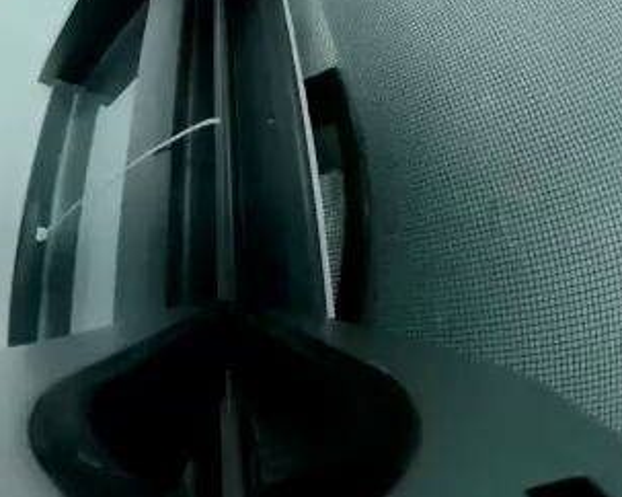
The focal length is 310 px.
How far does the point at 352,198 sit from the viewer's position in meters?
0.151

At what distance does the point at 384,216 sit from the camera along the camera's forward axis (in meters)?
0.167

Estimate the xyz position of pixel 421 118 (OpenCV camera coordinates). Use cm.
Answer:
(6.2, -6.5, 15.7)

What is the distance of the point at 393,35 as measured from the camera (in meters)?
0.163

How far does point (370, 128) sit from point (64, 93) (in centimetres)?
87.4

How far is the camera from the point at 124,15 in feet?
1.339

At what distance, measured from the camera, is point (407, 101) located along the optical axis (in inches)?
6.34

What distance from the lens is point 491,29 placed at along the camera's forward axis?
0.133m

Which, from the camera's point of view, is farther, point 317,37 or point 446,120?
point 317,37

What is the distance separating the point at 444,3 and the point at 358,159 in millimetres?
110

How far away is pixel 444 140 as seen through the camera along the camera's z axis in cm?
15.1

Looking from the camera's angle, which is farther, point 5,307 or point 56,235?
point 56,235

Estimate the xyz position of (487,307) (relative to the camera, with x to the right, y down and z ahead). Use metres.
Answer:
(0.079, 0.029, 0.142)

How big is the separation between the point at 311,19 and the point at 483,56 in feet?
0.437

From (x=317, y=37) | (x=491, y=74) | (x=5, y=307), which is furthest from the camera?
(x=5, y=307)

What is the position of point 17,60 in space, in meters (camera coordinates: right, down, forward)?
(-0.759, -0.447, 0.471)

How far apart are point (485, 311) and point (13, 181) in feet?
2.934

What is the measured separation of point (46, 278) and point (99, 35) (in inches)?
23.65

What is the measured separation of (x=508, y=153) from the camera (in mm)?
135

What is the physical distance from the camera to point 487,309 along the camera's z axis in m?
0.142

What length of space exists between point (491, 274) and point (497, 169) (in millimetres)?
47

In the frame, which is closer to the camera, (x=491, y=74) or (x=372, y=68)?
(x=491, y=74)

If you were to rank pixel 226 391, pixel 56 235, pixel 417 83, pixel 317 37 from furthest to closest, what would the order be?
pixel 56 235 → pixel 317 37 → pixel 417 83 → pixel 226 391
